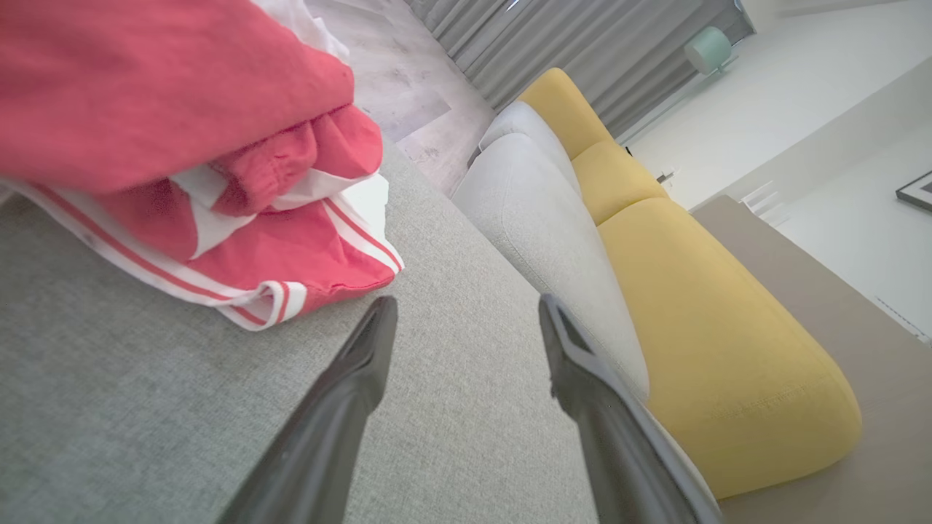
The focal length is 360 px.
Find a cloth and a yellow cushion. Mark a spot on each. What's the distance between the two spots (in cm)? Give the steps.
Cloth: at (192, 144), depth ≈ 8.5 cm
Yellow cushion: at (752, 401), depth ≈ 69.4 cm
Gap in the image plane ≈ 70.2 cm
Depth gap = 69.4 − 8.5 = 60.9 cm
Total distance = √(gap in the image plane² + depth gap²) = √(70.2² + 60.9²) = 92.9 cm
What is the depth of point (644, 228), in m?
1.385
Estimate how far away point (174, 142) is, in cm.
8.0
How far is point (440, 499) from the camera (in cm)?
17.6
